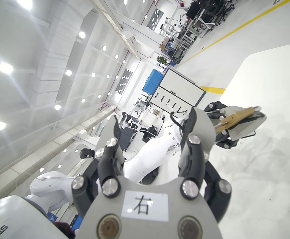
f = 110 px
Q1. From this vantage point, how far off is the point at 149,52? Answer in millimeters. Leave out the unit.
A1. 5997

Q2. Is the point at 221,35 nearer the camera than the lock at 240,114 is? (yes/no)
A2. No.

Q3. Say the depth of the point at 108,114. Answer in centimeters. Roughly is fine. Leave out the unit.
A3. 630

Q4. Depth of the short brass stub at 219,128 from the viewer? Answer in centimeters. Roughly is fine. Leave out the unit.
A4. 16

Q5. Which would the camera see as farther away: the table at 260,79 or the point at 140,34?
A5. point at 140,34

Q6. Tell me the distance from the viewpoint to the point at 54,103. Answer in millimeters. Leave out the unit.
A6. 3410

